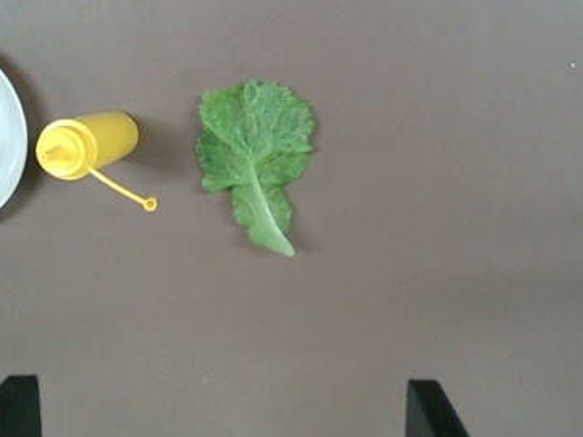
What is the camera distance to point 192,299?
0.656 meters

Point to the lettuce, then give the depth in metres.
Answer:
(259, 157), 0.593 metres

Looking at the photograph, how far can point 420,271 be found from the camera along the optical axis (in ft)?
2.119

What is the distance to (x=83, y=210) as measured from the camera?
63.4 cm

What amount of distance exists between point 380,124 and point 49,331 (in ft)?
1.341

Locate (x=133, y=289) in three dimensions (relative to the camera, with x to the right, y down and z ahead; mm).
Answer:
(-165, 73, 655)

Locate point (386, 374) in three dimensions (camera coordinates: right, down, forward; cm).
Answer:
(9.9, 16.3, 67.4)

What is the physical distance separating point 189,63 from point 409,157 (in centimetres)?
23.4

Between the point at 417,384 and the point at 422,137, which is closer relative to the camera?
the point at 417,384

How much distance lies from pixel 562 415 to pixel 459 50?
399 mm

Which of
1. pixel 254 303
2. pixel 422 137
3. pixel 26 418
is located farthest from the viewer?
pixel 254 303

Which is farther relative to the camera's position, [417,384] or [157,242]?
[157,242]

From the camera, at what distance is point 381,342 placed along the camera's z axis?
0.665 meters

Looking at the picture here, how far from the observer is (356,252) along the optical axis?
0.642 m

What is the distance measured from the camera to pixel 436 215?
0.631 meters

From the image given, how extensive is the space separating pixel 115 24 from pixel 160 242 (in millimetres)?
222

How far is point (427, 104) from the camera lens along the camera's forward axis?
1.983 ft

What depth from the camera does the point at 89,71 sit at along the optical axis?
59.9 cm
